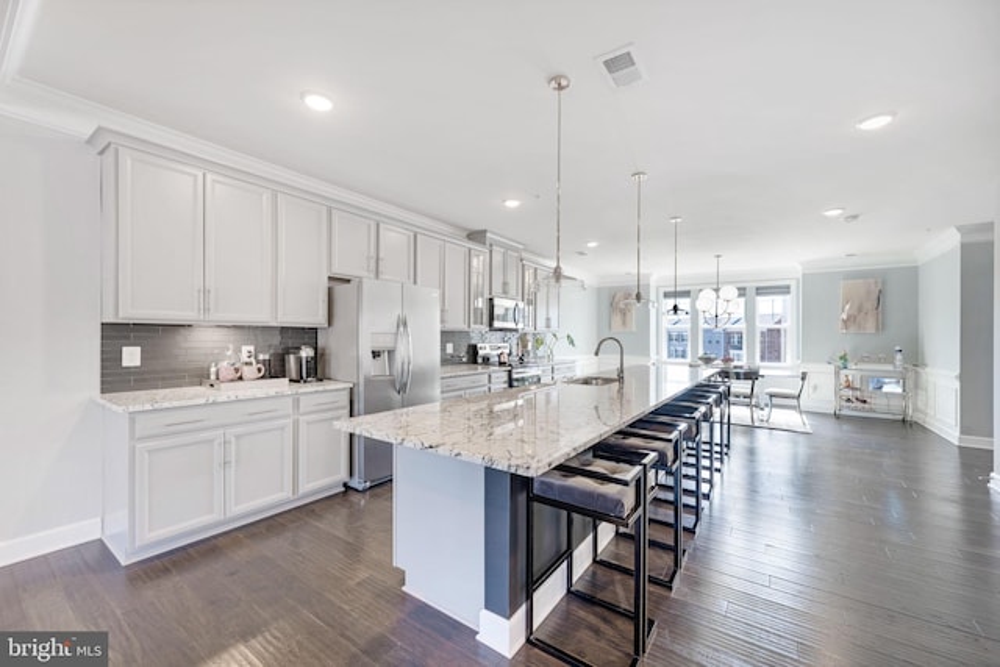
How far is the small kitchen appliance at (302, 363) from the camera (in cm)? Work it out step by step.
Opposite edges: (302, 345), (302, 382)
Actual size ≈ 30.5 cm
Size in the image = 382 - 345 = 37 px
Focal length ≈ 420 px
Distance from the camera = focal length × actual size / size in the image = 420 × 30.5 / 37 = 346.2 cm
